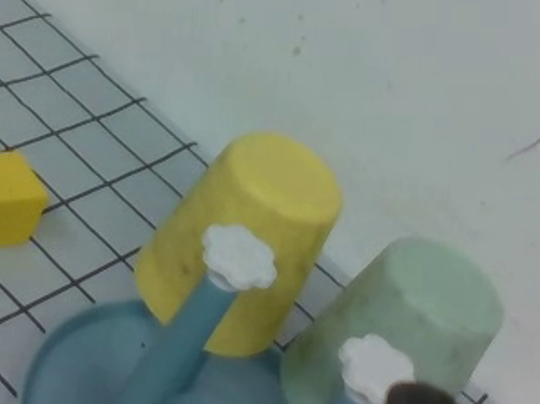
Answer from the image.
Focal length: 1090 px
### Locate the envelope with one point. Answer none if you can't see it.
none

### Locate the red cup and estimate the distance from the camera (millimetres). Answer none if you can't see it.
none

### the depth at the green cup at (399, 323)? (Unit: millimetres)
Answer none if you can't see it.
414 mm or so.

### In this picture, how far from the camera is the surface at (182, 93)? (Unit: millimetres)
Close to 639 mm.

